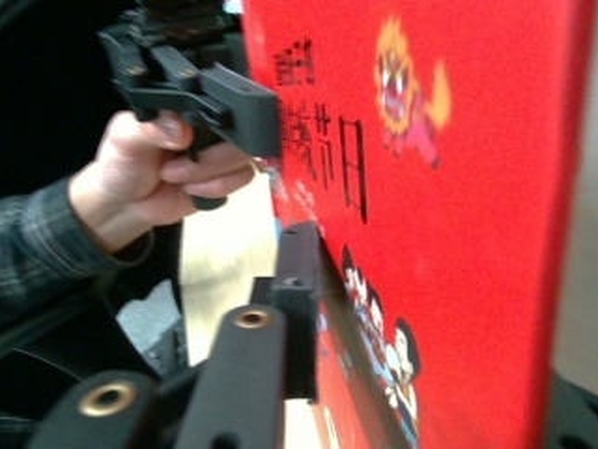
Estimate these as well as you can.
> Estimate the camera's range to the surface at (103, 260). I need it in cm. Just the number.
32.8
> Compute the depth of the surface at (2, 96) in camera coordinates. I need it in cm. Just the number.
93.6
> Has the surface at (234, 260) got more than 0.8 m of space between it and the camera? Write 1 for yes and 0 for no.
0
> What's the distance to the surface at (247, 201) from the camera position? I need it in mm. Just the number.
439
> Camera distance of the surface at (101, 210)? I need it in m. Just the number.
0.299
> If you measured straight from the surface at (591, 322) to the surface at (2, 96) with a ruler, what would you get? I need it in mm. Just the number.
1161
